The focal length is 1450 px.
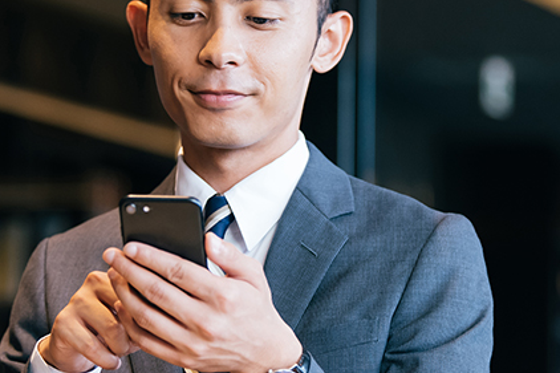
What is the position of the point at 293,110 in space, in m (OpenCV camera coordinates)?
(0.01, -0.08, 1.47)

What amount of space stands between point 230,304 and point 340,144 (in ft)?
8.32

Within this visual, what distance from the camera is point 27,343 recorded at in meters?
1.54

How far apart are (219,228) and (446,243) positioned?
0.75ft

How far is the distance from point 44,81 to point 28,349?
346 cm

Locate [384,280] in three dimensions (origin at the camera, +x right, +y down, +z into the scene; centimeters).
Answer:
(10, 9, 143)

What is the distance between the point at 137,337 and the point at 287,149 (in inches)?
15.5

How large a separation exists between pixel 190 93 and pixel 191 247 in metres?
0.34

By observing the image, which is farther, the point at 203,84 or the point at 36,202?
the point at 36,202

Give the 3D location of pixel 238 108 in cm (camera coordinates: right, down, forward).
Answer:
(-4, -8, 142)

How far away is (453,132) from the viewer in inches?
297

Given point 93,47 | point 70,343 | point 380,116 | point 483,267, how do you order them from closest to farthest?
point 70,343 < point 483,267 < point 93,47 < point 380,116

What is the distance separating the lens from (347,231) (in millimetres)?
1482

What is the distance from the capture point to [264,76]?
1423mm

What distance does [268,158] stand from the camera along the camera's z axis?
1485mm

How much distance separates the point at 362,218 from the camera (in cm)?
150

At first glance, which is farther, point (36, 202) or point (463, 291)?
point (36, 202)

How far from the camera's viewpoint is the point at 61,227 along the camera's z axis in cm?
499

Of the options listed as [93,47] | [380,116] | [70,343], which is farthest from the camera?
[380,116]

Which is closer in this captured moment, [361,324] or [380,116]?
[361,324]

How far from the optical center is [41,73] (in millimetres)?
4948

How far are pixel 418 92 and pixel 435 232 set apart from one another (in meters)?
5.97

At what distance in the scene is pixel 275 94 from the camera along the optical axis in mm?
1434
